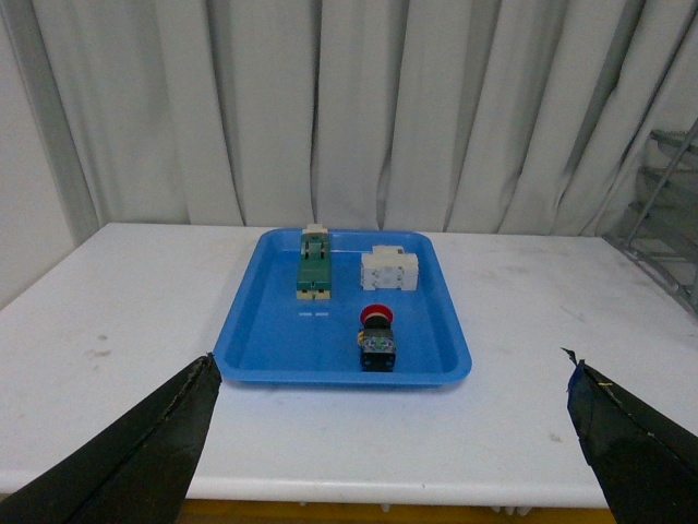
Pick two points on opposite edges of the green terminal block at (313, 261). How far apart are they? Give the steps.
Physical size: about 4.0 cm
Opposite edges: (300, 261), (329, 261)
Size in the image = 329 - 300 = 29 px
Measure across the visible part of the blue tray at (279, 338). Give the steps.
Physical size: about 25.8 cm
Opposite edges: (232, 305), (454, 310)
Size in the image = sqrt((454 - 232)^2 + (310 - 305)^2) = 222 px
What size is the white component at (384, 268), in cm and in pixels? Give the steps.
Physical size: about 7.6 cm
Opposite edges: (361, 268), (418, 268)
Size in the image = 418 - 361 = 57 px
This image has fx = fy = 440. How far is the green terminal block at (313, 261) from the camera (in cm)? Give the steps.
Distance from the camera = focal length * physical size / size in the image = 440 * 4.0 / 29 = 60.7 cm
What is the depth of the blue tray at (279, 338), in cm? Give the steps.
Distance from the camera = focal length * physical size / size in the image = 440 * 25.8 / 222 = 51.1 cm
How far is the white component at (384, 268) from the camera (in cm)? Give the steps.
Distance from the camera = focal length * physical size / size in the image = 440 * 7.6 / 57 = 58.7 cm
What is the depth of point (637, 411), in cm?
8.1
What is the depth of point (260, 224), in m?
0.750
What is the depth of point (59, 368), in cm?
45.6
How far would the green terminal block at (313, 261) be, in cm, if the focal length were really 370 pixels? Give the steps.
Distance from the camera = focal length * physical size / size in the image = 370 * 4.0 / 29 = 51.0 cm
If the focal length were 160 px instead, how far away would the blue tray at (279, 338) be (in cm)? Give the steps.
Distance from the camera = focal length * physical size / size in the image = 160 * 25.8 / 222 = 18.6 cm
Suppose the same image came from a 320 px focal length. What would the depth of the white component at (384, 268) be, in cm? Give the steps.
Distance from the camera = focal length * physical size / size in the image = 320 * 7.6 / 57 = 42.7 cm
